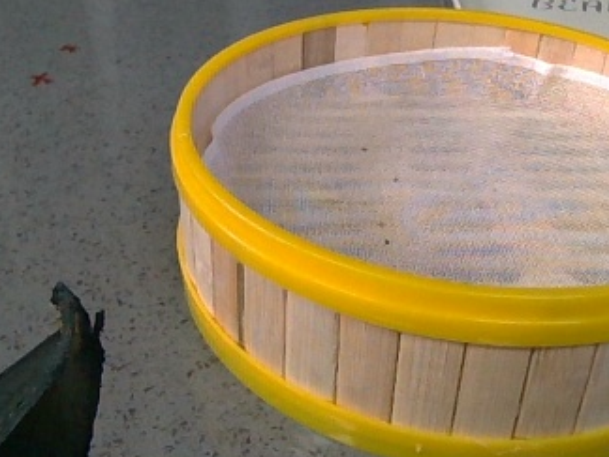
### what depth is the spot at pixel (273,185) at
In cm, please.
Approx. 30.5 centimetres.

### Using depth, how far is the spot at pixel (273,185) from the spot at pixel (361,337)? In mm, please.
Approx. 111 millimetres.

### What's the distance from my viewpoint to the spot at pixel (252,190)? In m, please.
Approx. 0.298 metres.

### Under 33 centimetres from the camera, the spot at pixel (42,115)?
No.

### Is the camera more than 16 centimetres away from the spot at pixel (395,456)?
Yes.

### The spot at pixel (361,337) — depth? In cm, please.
Approx. 21.0 centimetres.

